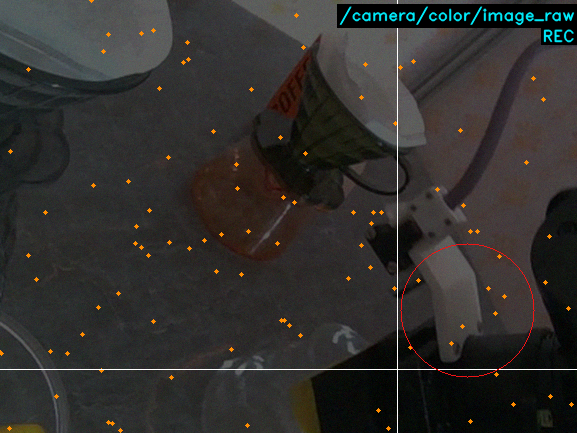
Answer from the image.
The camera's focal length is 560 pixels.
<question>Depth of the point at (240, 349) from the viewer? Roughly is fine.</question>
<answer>0.42m</answer>
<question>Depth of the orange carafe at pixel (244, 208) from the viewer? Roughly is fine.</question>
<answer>0.45m</answer>
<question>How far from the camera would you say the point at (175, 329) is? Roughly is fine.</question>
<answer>0.39m</answer>
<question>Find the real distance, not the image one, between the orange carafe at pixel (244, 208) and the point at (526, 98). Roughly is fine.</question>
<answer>0.65m</answer>
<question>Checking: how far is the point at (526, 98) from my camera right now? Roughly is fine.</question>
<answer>0.91m</answer>
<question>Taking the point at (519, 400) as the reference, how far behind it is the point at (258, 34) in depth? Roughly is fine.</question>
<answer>0.56m</answer>
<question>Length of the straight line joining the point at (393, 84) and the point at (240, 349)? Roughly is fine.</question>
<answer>0.23m</answer>
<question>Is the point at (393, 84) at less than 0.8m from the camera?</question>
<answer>Yes</answer>
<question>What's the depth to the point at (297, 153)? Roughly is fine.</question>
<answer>0.44m</answer>
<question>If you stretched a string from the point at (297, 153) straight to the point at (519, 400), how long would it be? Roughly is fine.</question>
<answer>0.26m</answer>
